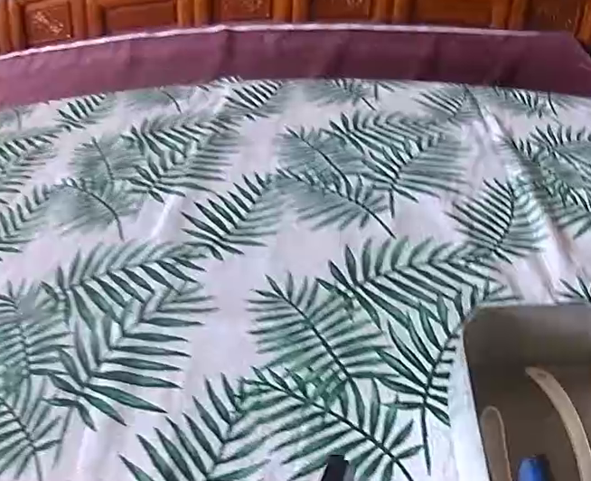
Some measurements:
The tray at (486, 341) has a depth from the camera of 278 mm.
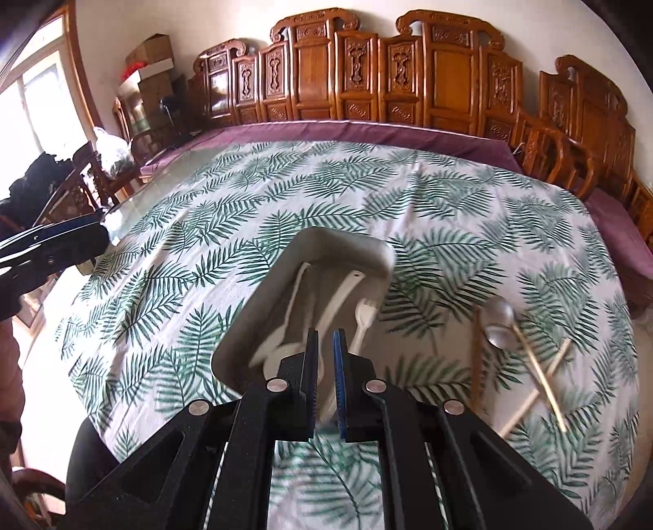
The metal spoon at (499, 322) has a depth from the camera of 238 mm.
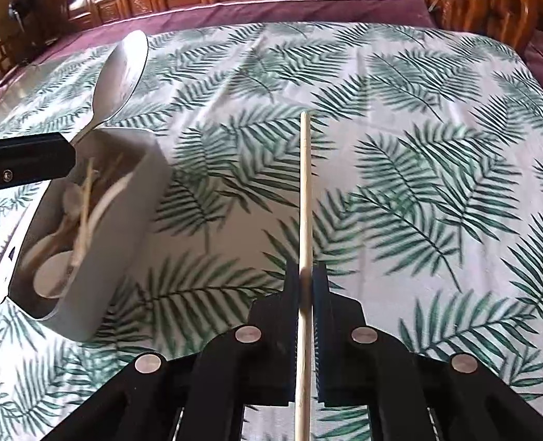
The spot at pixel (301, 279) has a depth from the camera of 115 mm.
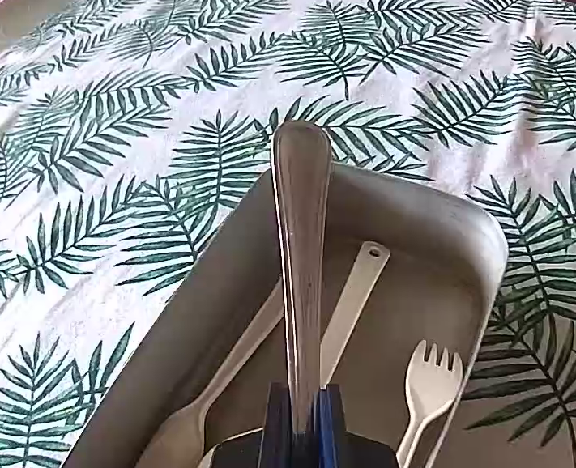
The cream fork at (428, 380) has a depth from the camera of 198 mm.
